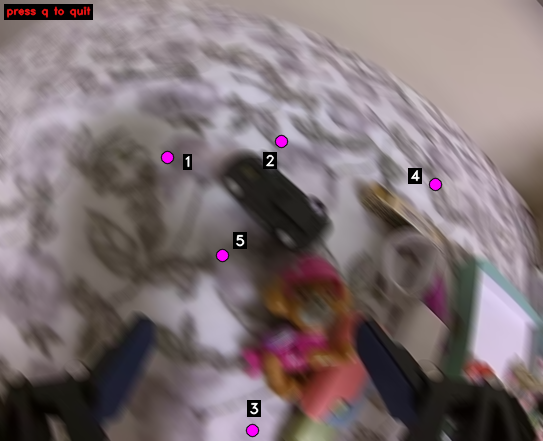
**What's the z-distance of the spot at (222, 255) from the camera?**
Roughly 6.1 inches

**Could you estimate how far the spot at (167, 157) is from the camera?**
Roughly 6.8 inches

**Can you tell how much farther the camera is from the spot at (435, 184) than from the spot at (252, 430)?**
Roughly 5.2 inches

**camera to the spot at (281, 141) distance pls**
Roughly 8.0 inches

